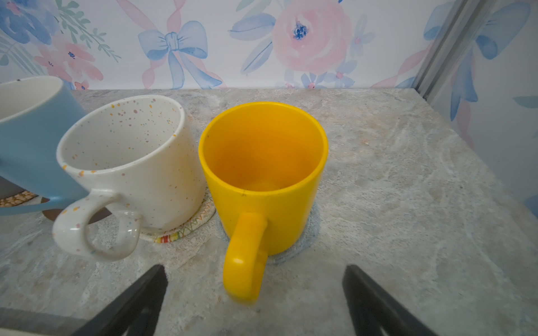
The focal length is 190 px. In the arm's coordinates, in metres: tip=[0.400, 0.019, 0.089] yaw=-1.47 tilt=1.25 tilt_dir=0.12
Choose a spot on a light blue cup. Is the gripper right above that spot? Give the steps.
Light blue cup: pixel (40, 107)
Going straight down, the gripper lands at: (252, 275)
Gap right in the image ≈ -0.160 m
Gap up in the image ≈ 0.103 m
Image right, in the arm's axes = (cos(yaw), sin(yaw)) = (cos(-1.47), sin(-1.47)) = (0.101, -0.995)
Image up, in the arm's axes = (-sin(yaw), cos(yaw)) = (0.995, 0.101)
Move = gap right * image right + gap up * image up = -0.160 * (0.101, -0.995) + 0.103 * (0.995, 0.101) = (0.086, 0.170) m
New position = tip + move = (0.400, 0.019) + (0.086, 0.170) = (0.486, 0.189) m
Length of the move = sqrt(0.086^2 + 0.170^2) = 0.191 m
Lined up (within 0.02 m)? 0.191 >= 0.02, so no
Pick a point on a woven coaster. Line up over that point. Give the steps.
Woven coaster: pixel (200, 217)
Going straight down, the gripper lands at: (252, 275)
Gap right in the image ≈ -0.058 m
Gap up in the image ≈ 0.075 m
Image right, in the arm's axes = (cos(yaw), sin(yaw)) = (cos(-1.47), sin(-1.47)) = (0.101, -0.995)
Image up, in the arm's axes = (-sin(yaw), cos(yaw)) = (0.995, 0.101)
Move = gap right * image right + gap up * image up = -0.058 * (0.101, -0.995) + 0.075 * (0.995, 0.101) = (0.069, 0.065) m
New position = tip + move = (0.400, 0.019) + (0.069, 0.065) = (0.469, 0.084) m
Length of the move = sqrt(0.069^2 + 0.065^2) = 0.095 m
Lined up before moving (within 0.02 m)? 0.095 >= 0.02, so no
